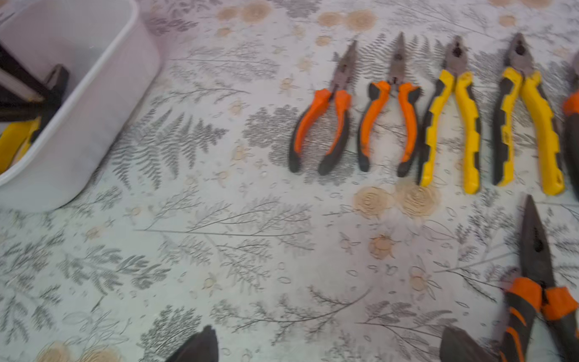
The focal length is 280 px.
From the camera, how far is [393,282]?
0.21 m

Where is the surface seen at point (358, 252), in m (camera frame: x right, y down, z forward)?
(0.058, 0.055, 0.228)

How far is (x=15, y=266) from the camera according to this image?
294mm

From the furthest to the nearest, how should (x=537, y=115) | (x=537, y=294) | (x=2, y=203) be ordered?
(x=2, y=203) > (x=537, y=115) > (x=537, y=294)

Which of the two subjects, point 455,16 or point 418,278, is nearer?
point 418,278

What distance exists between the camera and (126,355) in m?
0.23

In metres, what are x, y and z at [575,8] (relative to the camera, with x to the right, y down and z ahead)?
(0.341, -0.192, 0.301)

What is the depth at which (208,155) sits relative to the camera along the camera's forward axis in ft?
1.01

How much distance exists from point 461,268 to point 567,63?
25.0cm

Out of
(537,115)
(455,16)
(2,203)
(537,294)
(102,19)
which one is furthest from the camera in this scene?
(102,19)

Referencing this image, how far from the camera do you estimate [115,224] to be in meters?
0.29

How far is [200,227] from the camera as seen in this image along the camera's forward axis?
10.71 inches

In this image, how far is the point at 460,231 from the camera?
21.6 cm

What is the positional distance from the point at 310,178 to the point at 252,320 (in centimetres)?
12.4

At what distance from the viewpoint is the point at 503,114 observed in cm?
23.9

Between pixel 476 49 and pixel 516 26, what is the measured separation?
0.199 feet

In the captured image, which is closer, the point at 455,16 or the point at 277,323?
the point at 277,323

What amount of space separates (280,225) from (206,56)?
246 millimetres

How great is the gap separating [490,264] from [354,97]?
0.649 feet

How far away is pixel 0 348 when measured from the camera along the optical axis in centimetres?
25.8

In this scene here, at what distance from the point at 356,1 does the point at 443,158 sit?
25.2 centimetres

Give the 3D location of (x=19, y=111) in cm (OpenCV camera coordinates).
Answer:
(-25.3, -6.0, 30.6)
